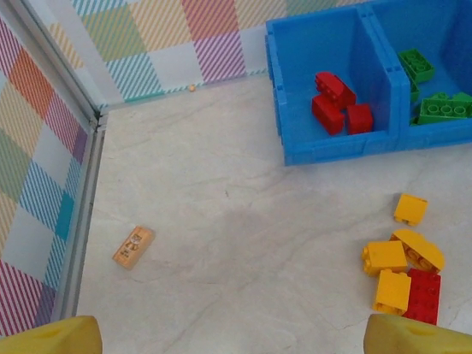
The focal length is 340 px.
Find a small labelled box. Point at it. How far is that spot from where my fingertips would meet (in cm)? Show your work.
Where the fingertips would meet: at (231, 333), depth ≈ 9.3 cm
Small labelled box: at (139, 239), depth ≈ 47.9 cm
Ahead = object depth - fingertip depth = 47.9 - 9.3 = 38.6 cm
Right of the fingertips ≈ -12.8 cm
Down from the fingertips ≈ 1.2 cm
Distance = √(ahead² + right² + down²) = √(38.6² + (-12.8)² + 1.2²) = 40.7 cm
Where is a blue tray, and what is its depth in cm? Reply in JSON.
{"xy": [354, 42], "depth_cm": 53.3}
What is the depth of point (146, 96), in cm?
70.2
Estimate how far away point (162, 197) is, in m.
0.531
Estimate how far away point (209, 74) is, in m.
0.675
